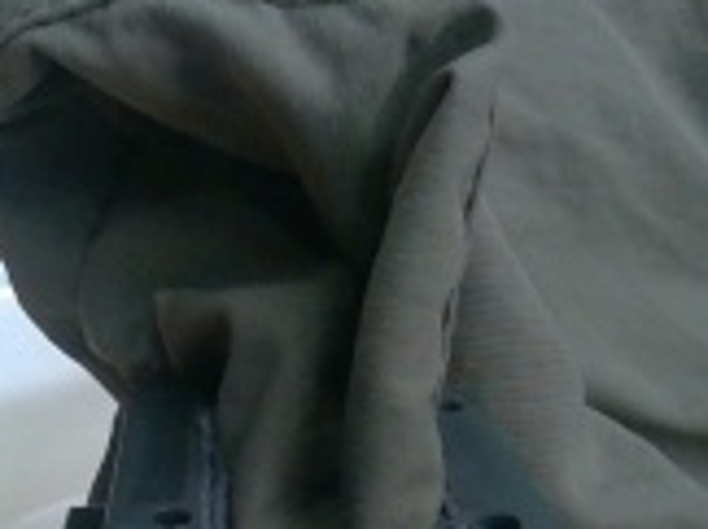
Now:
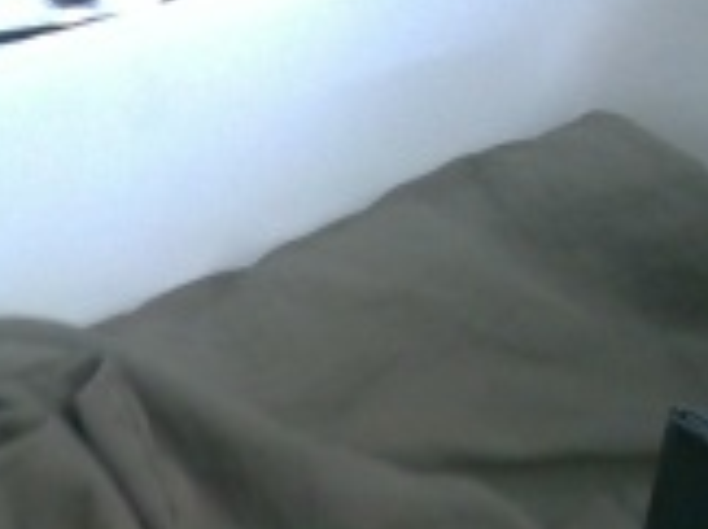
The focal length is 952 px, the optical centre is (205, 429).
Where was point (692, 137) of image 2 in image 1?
hidden
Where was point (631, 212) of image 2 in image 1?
hidden
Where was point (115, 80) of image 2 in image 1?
out of view
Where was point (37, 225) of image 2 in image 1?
out of view
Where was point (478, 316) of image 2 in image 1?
out of view
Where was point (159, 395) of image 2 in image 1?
out of view
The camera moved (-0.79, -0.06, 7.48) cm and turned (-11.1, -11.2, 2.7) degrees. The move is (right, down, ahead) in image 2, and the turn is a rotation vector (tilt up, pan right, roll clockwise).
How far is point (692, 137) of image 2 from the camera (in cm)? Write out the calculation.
Match in image 1: hidden, so can't triangulate
Depth ≈ 28.6 cm
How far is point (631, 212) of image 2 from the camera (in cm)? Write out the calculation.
Match in image 1: hidden, so can't triangulate
Depth ≈ 26.3 cm
